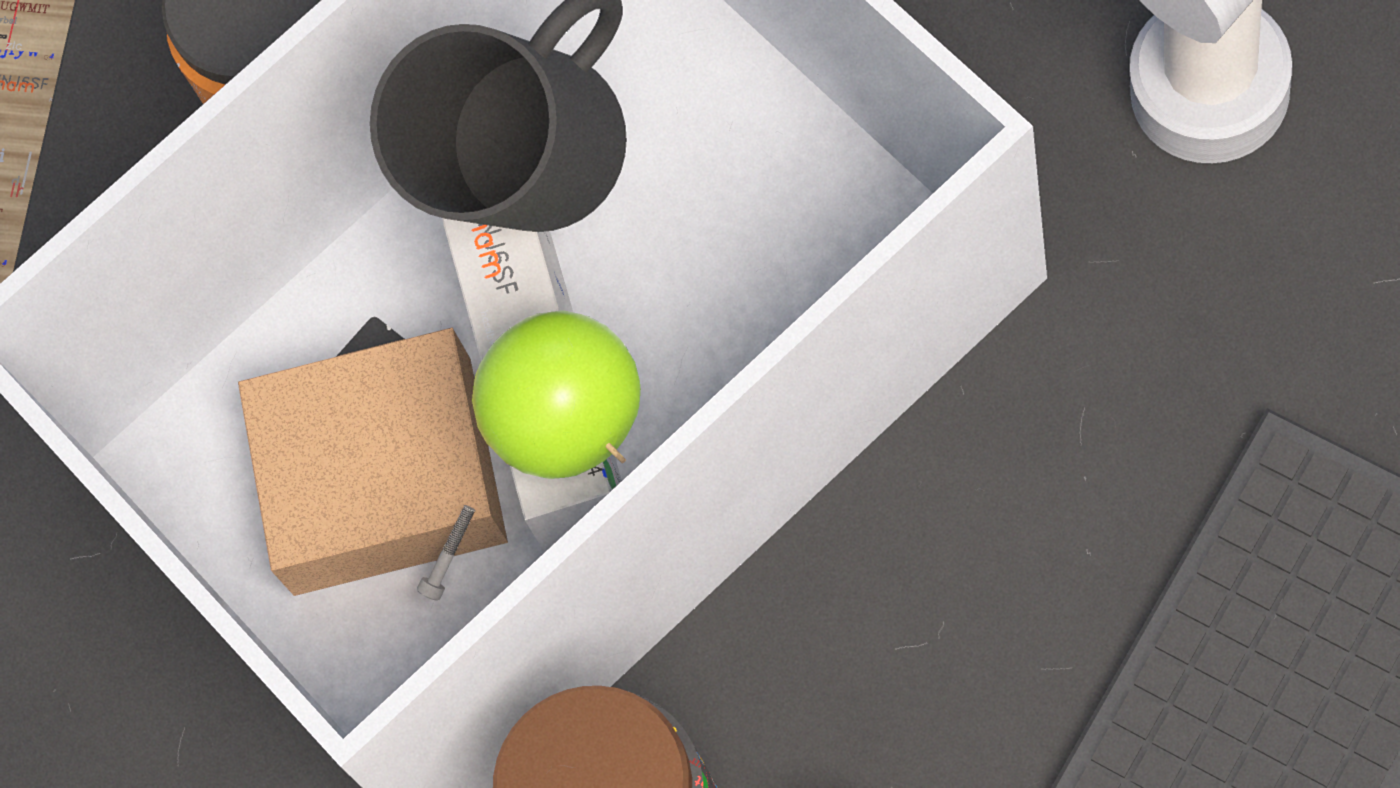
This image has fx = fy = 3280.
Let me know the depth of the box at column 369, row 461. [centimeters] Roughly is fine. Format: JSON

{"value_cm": 146}

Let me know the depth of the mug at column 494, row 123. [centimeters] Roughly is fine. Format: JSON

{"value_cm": 143}

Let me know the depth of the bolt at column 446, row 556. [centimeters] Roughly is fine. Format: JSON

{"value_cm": 144}

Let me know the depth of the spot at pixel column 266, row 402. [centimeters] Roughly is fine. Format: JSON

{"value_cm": 148}

